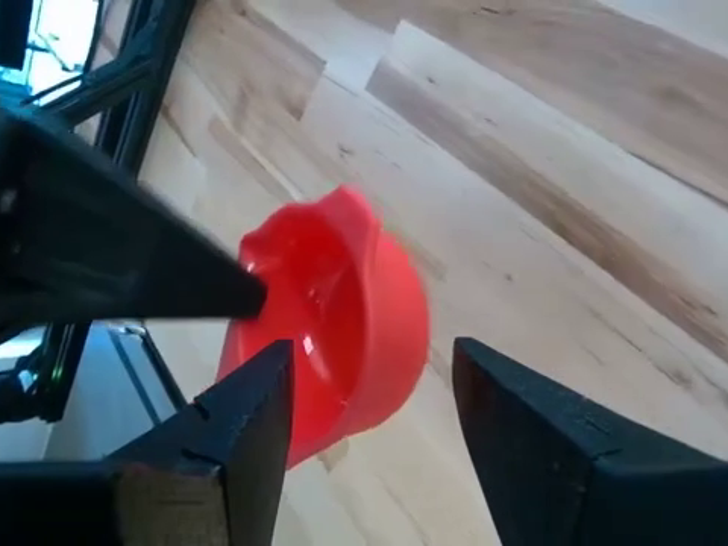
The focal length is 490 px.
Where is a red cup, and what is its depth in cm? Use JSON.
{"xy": [345, 301], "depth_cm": 14.0}
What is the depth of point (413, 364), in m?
0.118
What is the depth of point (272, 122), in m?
0.362
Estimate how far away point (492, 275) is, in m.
0.250
